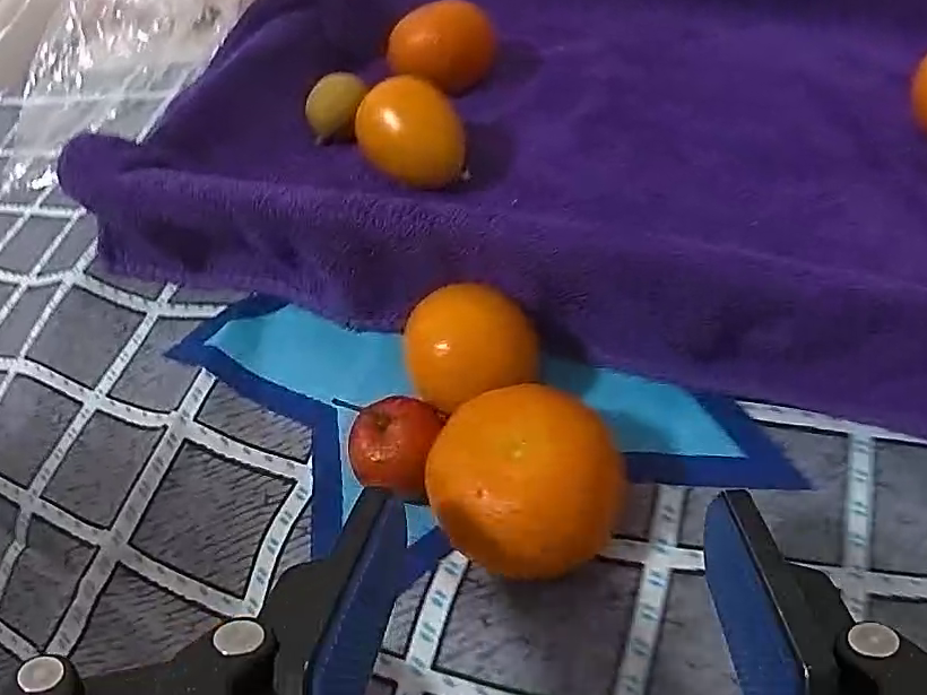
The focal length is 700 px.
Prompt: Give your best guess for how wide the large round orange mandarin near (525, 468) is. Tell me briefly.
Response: Around 37 mm, I'd say.

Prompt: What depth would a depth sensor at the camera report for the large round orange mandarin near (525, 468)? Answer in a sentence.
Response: It's 127 mm away.

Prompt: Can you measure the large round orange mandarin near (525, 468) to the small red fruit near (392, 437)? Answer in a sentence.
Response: The distance is about 33 mm.

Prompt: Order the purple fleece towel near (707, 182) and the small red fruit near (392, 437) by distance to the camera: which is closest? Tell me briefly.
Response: The small red fruit, by the look of it.

